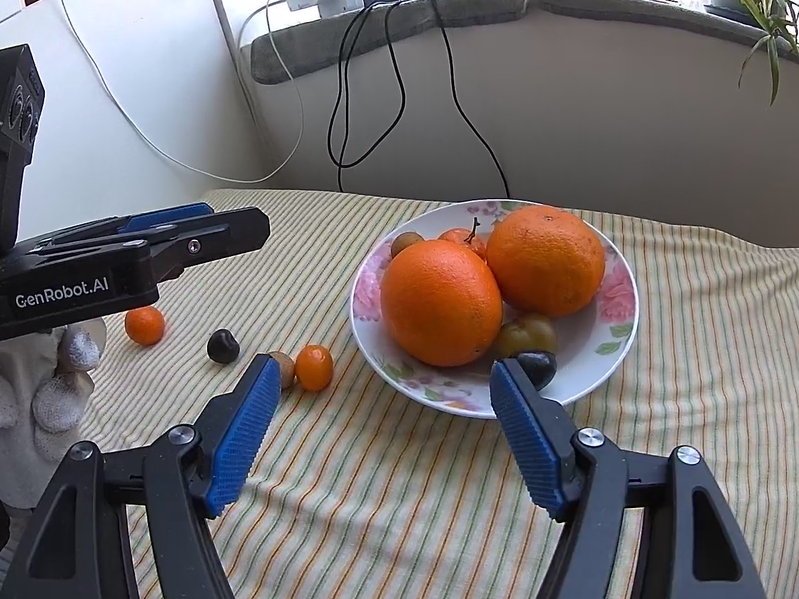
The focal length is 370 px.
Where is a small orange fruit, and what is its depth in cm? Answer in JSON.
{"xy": [441, 303], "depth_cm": 17.4}
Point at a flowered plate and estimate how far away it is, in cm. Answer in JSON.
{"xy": [597, 336], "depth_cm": 17.9}
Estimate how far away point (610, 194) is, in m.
0.401
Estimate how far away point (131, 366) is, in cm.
26.1
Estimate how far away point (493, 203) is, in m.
0.276
